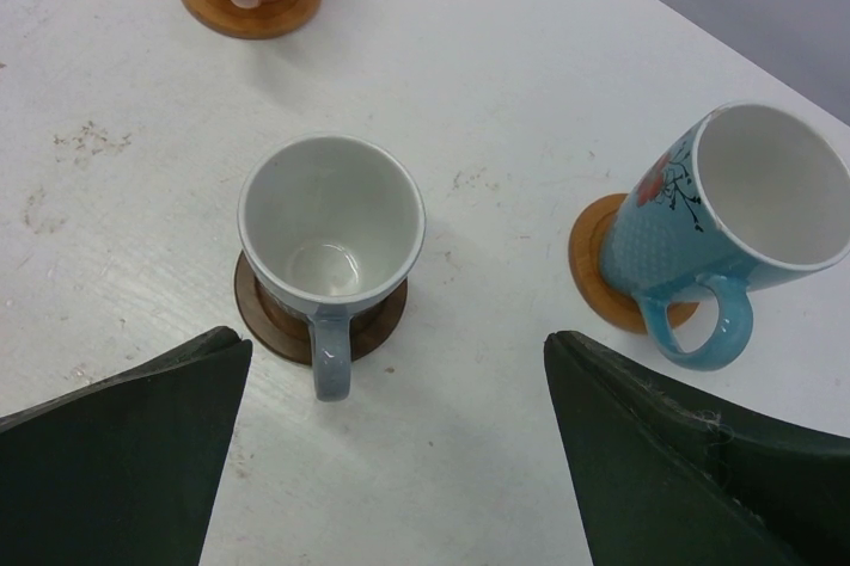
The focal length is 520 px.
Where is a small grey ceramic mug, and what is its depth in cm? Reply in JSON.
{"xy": [332, 214], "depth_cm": 25.0}
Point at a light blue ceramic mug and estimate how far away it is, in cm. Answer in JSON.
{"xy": [716, 222], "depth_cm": 20.7}
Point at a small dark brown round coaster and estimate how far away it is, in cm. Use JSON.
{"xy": [276, 327], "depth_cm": 26.1}
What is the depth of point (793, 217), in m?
0.247
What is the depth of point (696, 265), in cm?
22.9
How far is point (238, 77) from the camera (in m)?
0.309
